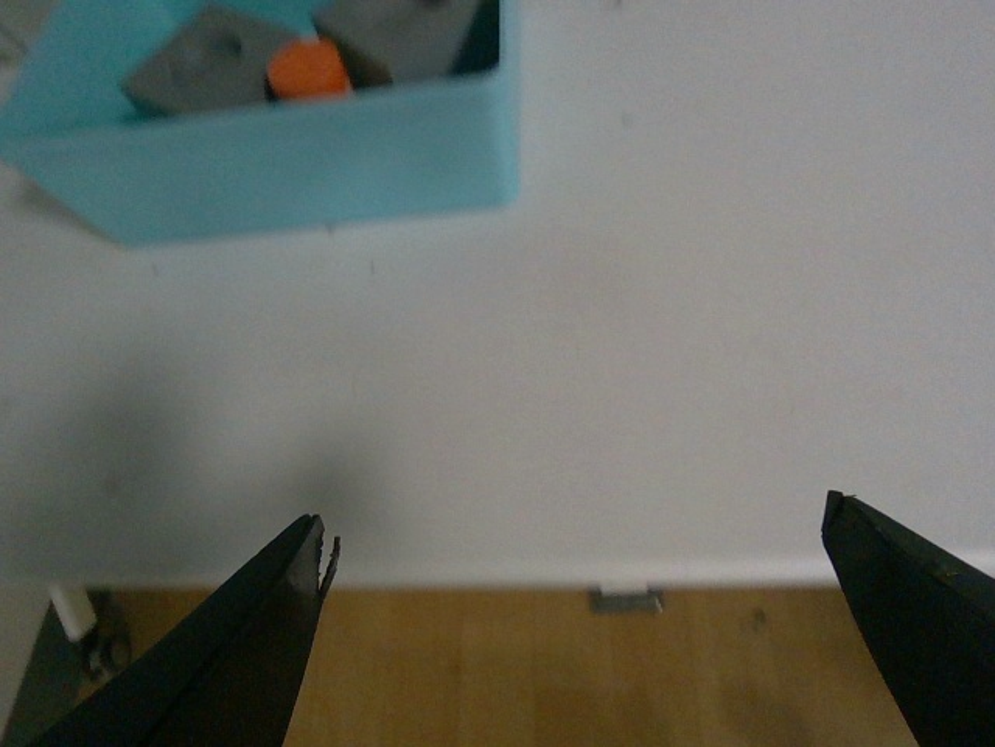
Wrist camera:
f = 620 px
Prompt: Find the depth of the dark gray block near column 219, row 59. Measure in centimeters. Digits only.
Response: 40.5

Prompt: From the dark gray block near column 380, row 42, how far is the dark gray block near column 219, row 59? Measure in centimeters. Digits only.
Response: 11.7

